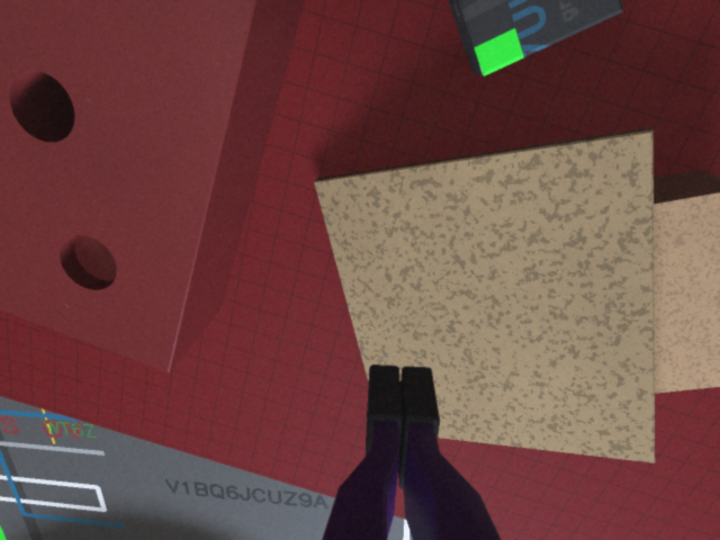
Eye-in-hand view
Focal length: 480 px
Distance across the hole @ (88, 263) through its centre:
1.8 centimetres
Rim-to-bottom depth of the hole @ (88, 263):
0.7 centimetres
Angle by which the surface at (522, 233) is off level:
16 deg
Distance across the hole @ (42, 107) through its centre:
1.8 centimetres
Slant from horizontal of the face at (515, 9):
0 deg
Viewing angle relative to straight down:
25 deg
